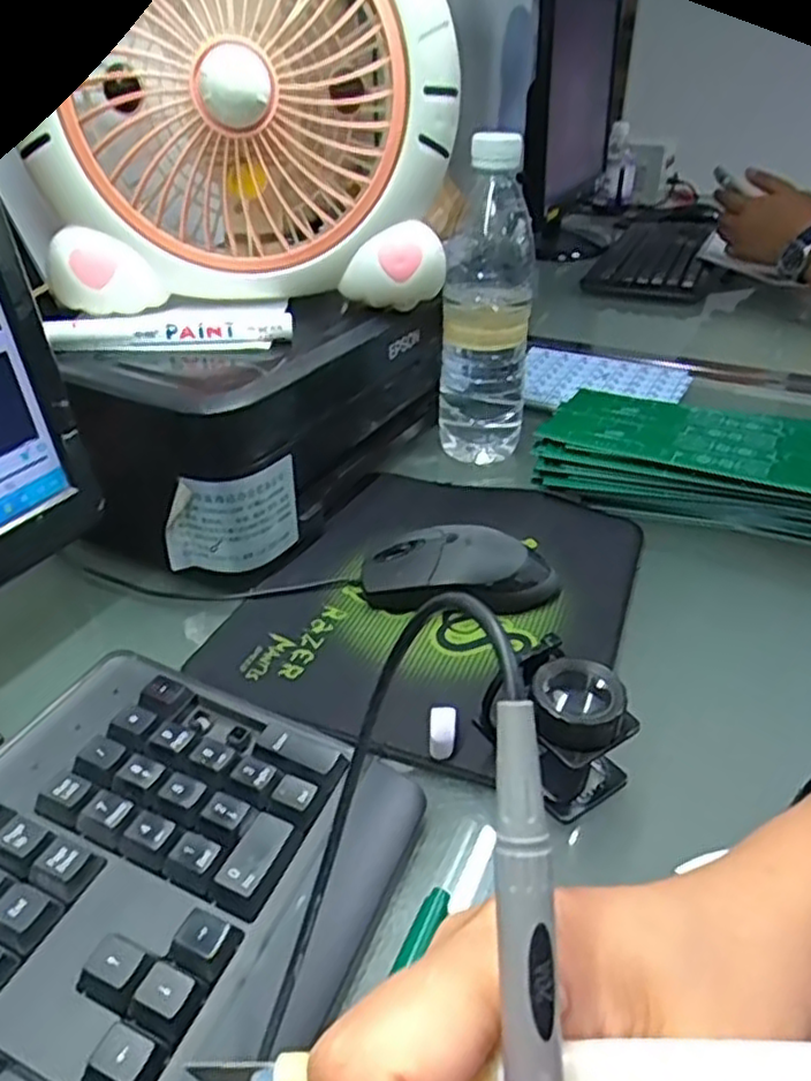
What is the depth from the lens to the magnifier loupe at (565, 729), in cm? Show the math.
Edges: (519, 659), (625, 784)
Actual size parallel to the image plane ≈ 7.1 cm
Size in pixels = √((625 − 519)² + (784 − 659)²) = 164 px
Focal length ≈ 750 px
Depth = focal length × actual size / size in pixels = 750 × 7.1 / 164 = 32.5 cm
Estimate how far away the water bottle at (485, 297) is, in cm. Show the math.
Edges: (502, 132), (475, 466)
Actual size parallel to the image plane ≈ 24.5 cm
Size in pixels = √((502 − 475)² + (466 − 132)²) = 335 px
Depth = focal length × actual size / size in pixels = 750 × 24.5 / 335 = 54.9 cm
